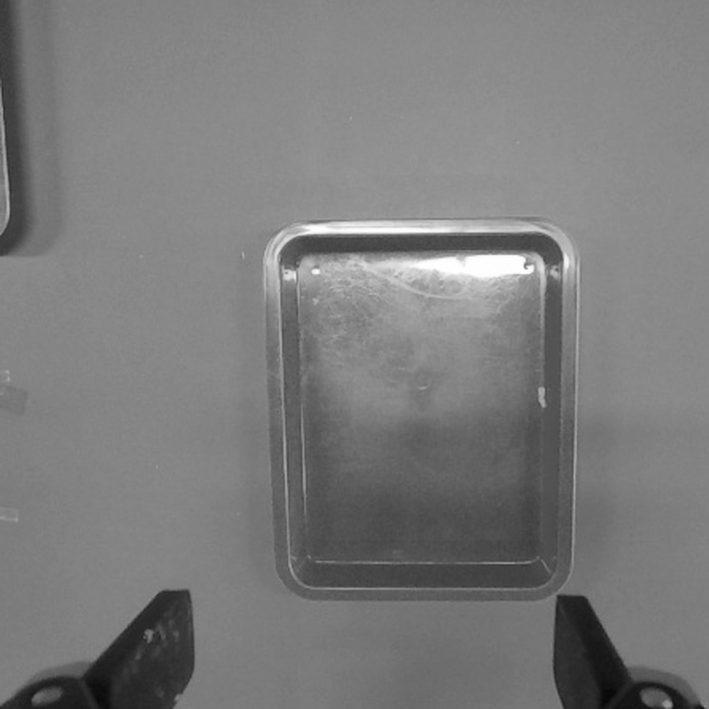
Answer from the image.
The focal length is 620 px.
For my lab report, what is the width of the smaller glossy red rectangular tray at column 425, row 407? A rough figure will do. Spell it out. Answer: twenty-six centimetres
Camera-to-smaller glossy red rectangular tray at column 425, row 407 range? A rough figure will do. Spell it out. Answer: fifty-six centimetres
